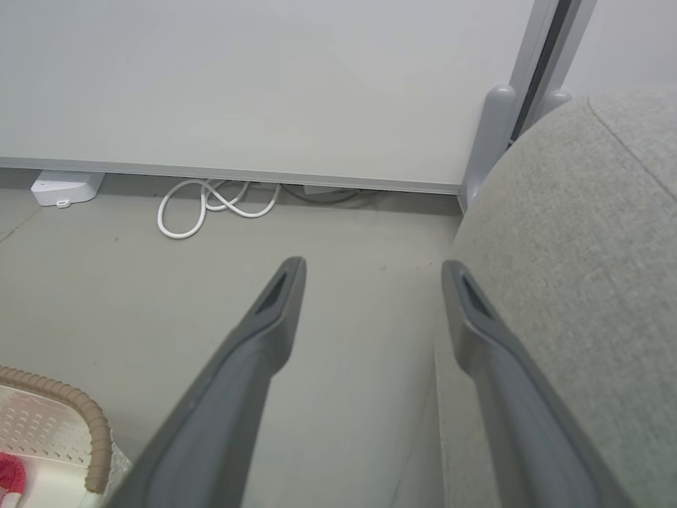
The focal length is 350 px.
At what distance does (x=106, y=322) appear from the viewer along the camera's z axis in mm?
472

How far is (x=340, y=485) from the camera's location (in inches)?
13.20

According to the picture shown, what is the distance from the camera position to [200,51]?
454 millimetres

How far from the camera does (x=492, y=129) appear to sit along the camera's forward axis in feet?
1.560

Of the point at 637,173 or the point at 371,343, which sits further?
the point at 371,343

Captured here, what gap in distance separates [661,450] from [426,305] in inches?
16.11

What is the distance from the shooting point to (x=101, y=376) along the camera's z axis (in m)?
0.418

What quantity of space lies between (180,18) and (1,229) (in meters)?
0.466

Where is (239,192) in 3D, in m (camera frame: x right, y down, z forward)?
(-0.183, -0.113, 0.660)

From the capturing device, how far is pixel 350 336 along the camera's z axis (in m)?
0.452

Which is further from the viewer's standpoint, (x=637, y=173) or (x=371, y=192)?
(x=371, y=192)

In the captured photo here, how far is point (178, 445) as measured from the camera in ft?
0.190

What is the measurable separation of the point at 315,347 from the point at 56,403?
9.97 inches

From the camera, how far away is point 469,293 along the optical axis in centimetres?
9.0

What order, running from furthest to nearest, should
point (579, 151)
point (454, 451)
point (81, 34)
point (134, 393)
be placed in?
point (81, 34) → point (134, 393) → point (454, 451) → point (579, 151)

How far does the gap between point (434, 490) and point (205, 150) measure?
54.6cm

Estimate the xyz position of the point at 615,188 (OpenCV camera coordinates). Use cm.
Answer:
(11.1, -2.6, 12.5)

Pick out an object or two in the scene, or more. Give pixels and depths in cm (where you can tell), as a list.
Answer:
- looped white cable (217,201)
- small white box (67,188): 62.9 cm
